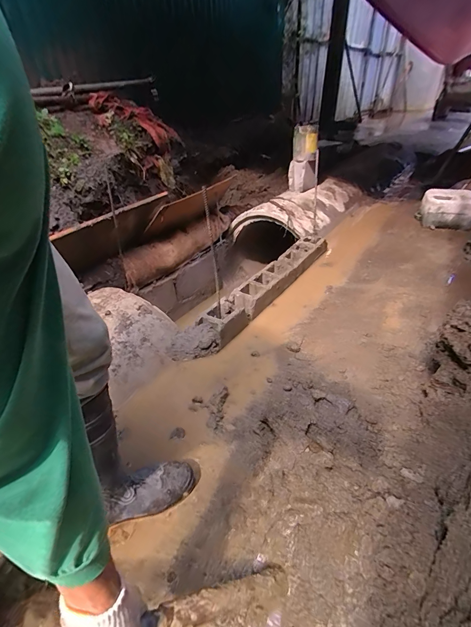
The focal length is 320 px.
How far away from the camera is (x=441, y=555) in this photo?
1.671 feet

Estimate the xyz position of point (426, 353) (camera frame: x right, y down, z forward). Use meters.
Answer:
(0.656, 0.138, 1.110)

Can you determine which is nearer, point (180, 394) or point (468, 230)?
point (180, 394)

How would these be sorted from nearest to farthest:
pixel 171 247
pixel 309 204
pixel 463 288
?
1. pixel 463 288
2. pixel 171 247
3. pixel 309 204

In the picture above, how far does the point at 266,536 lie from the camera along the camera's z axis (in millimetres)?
648

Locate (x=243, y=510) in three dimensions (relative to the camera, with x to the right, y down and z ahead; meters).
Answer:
(0.018, 0.429, 0.704)

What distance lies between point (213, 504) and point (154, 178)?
6.724ft

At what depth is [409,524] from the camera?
1.877 ft

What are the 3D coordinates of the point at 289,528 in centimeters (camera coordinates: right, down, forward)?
(10.5, 42.1, 63.3)

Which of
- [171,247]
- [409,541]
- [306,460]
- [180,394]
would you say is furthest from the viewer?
[171,247]

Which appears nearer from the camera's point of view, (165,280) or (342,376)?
(342,376)

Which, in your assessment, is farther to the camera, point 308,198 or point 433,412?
point 308,198

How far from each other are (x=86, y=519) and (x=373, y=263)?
68.35 inches

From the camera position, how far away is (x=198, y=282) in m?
2.161

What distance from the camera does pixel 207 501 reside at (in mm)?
752

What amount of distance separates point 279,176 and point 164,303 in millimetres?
1503

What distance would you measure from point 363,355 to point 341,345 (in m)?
0.082

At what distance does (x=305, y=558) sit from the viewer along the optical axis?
0.587 metres

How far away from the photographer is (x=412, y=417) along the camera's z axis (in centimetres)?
86.6

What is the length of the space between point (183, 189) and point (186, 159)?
0.349m

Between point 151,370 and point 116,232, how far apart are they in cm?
73.8

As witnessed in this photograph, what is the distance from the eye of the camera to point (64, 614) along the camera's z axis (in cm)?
37.8

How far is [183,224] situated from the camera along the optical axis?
2036 millimetres
